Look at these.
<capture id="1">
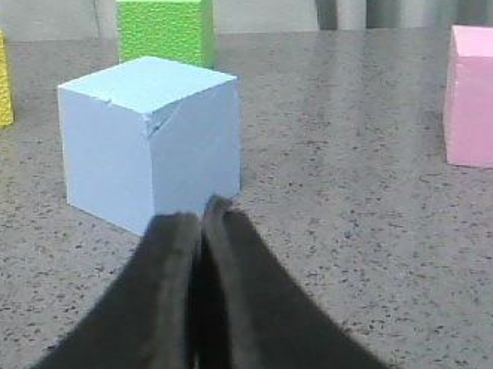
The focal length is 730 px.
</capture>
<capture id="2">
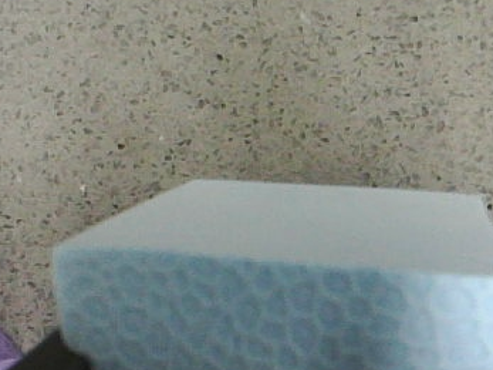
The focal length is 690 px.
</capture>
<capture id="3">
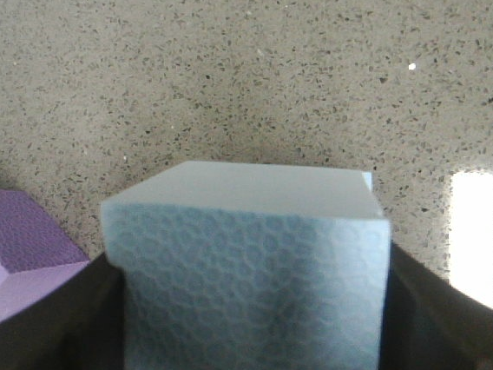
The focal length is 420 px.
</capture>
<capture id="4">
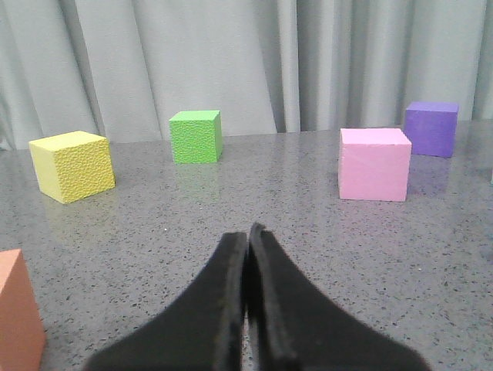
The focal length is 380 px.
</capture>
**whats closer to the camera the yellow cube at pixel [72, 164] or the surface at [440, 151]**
The yellow cube at pixel [72, 164]

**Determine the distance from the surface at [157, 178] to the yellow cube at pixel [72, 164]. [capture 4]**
100 millimeters

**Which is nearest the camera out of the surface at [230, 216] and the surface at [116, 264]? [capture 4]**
The surface at [116, 264]

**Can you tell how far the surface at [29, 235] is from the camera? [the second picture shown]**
249 millimeters

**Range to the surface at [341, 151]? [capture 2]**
224 millimeters

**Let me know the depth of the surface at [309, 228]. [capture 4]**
333 millimeters

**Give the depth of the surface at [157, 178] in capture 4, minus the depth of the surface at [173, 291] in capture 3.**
372 millimeters

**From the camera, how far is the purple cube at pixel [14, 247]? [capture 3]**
200 millimeters

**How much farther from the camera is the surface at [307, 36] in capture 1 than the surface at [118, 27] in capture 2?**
366 millimeters

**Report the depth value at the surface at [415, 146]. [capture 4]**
507 millimeters

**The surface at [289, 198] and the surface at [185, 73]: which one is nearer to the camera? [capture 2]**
The surface at [289, 198]

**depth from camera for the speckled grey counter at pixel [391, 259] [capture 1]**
307 millimeters

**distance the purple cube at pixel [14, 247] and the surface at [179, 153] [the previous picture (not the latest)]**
90 millimeters

